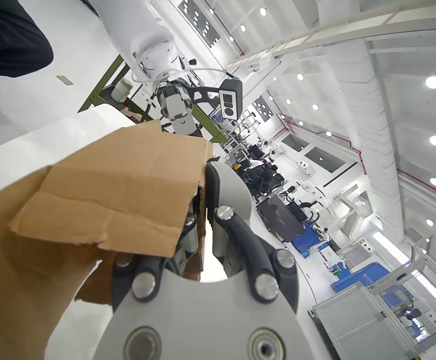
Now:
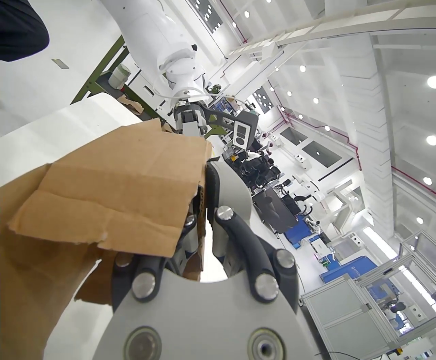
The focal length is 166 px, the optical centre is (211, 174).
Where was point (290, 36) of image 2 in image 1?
[286, 47]
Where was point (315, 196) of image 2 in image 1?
[321, 202]
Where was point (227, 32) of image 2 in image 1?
[224, 46]
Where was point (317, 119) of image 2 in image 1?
[318, 125]
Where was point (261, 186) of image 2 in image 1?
[265, 194]
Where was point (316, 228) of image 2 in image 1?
[324, 235]
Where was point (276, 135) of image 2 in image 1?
[278, 143]
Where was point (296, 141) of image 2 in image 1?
[298, 147]
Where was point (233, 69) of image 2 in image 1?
hidden
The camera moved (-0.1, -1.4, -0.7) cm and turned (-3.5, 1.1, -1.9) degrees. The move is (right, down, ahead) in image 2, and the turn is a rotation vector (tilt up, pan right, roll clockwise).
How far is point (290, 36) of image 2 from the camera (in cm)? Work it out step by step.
Same point in image 1: (286, 47)
Lens distortion: too large to triangulate
Depth by eye: about 369.3 cm
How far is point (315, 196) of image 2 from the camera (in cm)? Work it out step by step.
Same point in image 1: (321, 202)
Lens distortion: too large to triangulate
Depth by eye: about 340.9 cm
